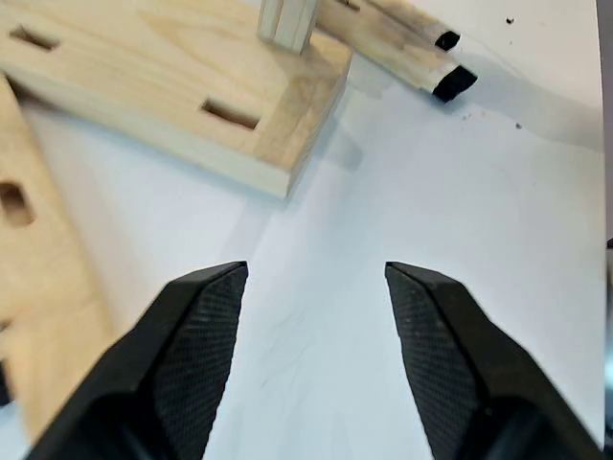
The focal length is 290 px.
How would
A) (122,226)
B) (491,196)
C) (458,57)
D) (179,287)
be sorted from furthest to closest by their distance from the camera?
(458,57) > (491,196) > (122,226) > (179,287)

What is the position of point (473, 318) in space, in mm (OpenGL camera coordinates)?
(35, -15, -63)

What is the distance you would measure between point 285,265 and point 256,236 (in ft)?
0.087

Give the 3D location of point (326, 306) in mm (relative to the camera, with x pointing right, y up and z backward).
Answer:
(8, -32, -166)

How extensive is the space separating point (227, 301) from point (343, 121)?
0.193m

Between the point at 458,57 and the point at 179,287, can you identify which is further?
the point at 458,57

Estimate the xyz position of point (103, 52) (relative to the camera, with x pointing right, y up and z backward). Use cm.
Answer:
(-13.5, 12.8, -18.6)

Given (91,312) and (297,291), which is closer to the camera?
(91,312)

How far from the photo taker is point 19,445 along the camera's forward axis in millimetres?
119

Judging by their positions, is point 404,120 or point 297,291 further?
point 404,120

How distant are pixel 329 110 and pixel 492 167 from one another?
0.139m

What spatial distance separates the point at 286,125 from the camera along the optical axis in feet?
0.606

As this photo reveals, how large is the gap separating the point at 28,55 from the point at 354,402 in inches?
11.15

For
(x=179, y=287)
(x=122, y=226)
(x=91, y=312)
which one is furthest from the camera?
(x=122, y=226)

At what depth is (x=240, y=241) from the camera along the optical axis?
0.574ft

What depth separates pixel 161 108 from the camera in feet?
0.570

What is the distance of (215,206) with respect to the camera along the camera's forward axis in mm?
182

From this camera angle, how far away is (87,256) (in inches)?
6.18

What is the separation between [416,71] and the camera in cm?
24.5

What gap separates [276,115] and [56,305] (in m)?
0.153

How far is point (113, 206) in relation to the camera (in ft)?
0.563

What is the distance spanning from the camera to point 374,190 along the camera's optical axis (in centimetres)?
20.8

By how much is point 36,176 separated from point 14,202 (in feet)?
0.057
